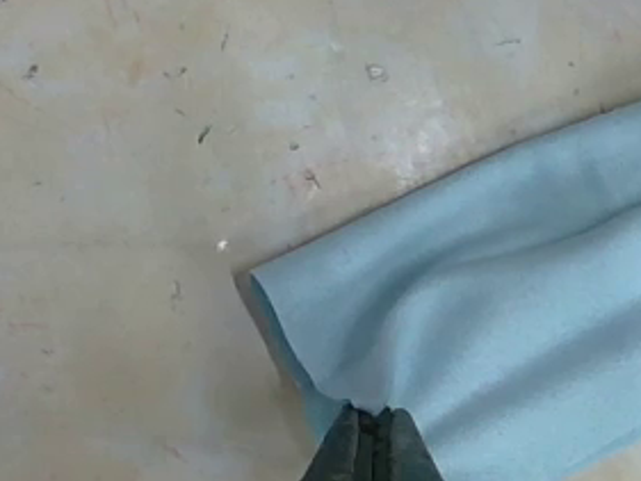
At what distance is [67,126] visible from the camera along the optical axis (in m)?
0.148

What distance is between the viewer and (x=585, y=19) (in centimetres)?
17.3

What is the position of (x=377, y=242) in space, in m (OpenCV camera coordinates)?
(0.010, 0.001, 0.156)

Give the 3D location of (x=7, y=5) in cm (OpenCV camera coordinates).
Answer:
(-4.9, -3.7, 14.6)

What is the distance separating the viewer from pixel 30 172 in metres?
0.147

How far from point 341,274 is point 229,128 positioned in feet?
0.103

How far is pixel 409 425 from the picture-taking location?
139 mm

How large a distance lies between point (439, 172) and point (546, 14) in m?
0.037

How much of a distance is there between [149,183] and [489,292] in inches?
2.38

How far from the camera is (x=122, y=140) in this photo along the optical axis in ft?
0.495

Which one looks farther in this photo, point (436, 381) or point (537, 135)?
point (537, 135)

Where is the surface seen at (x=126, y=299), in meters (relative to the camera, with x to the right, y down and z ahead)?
(-0.032, 0.010, 0.151)

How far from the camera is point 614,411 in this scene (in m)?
0.160

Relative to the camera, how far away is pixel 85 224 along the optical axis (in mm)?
149

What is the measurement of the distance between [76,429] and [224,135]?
0.055 meters

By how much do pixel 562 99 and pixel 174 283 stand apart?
0.081m

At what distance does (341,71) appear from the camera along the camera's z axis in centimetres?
16.0

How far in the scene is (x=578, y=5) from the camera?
0.567 ft

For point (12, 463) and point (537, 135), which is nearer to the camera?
point (12, 463)

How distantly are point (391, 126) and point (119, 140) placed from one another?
0.048 metres
